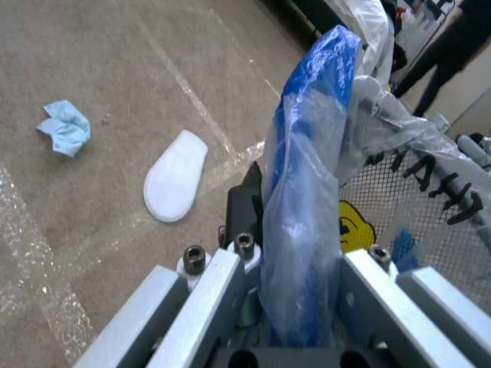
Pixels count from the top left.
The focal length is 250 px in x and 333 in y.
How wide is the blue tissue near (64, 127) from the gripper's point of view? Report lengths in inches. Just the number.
4.3
